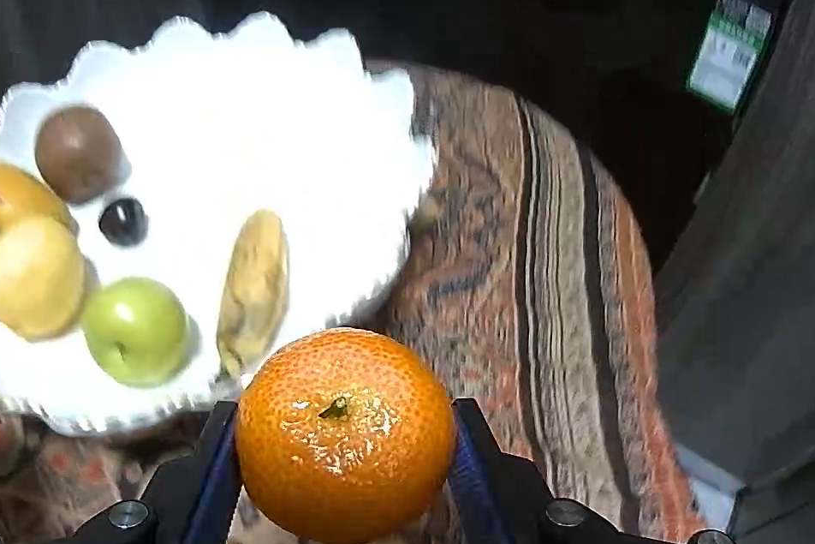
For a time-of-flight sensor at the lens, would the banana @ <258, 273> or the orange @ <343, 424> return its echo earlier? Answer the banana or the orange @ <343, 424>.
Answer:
the orange
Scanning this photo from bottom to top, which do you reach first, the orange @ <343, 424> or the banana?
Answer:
the orange
